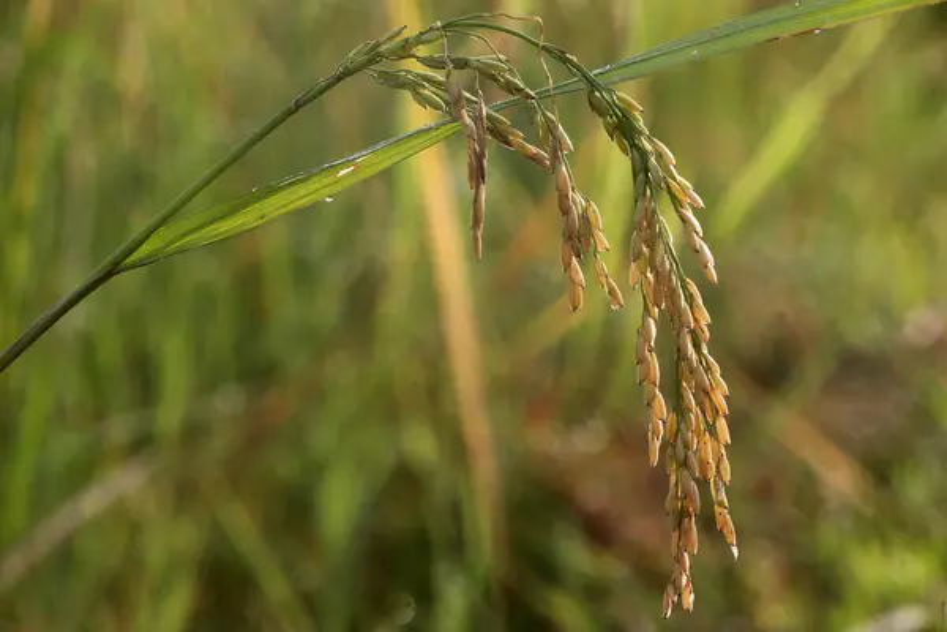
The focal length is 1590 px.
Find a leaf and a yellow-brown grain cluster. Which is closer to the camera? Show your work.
Leaf: at (283, 198), depth ≈ 47.8 cm
Yellow-brown grain cluster: at (651, 269), depth ≈ 43.0 cm
Depths: 43.0 < 47.8
Answer: yellow-brown grain cluster
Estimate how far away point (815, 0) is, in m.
0.47
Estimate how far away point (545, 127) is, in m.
0.43
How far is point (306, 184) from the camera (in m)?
0.48
